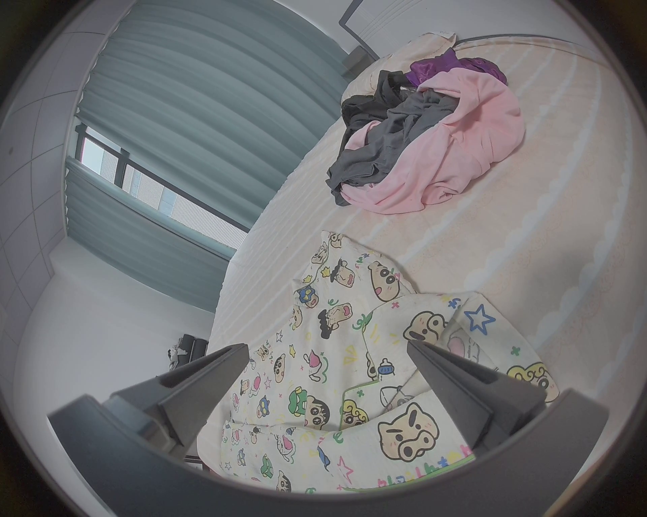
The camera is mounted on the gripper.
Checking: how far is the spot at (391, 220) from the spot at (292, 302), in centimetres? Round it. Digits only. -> 25
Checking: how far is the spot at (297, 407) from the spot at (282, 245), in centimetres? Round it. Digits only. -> 45
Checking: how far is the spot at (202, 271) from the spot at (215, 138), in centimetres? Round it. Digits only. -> 156
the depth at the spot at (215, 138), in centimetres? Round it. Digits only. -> 109
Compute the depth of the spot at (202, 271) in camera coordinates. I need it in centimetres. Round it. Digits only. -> 194
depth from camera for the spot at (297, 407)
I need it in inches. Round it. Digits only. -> 9
